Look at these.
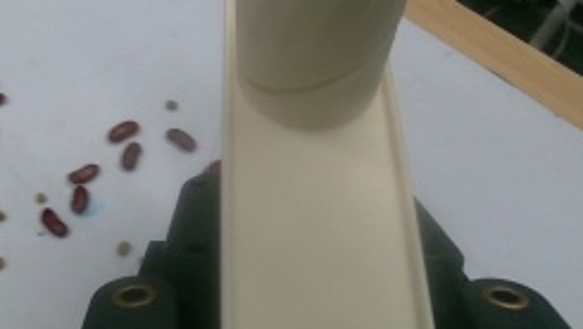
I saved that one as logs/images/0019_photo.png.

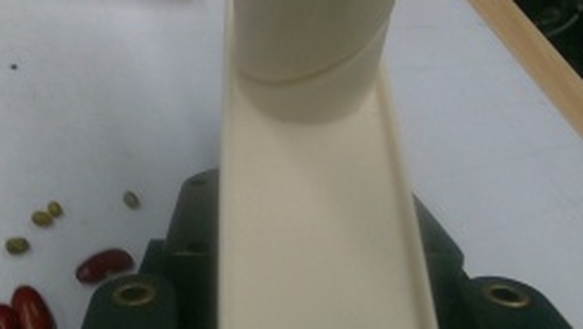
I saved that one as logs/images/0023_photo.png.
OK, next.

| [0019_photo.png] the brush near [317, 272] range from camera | 0.08 m |
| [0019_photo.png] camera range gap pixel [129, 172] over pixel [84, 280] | 0.04 m |
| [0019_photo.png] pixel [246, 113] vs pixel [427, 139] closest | pixel [246, 113] |
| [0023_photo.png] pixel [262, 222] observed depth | 0.08 m |
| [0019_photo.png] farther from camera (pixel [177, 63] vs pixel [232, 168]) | pixel [177, 63] |
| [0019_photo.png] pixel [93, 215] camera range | 0.22 m |
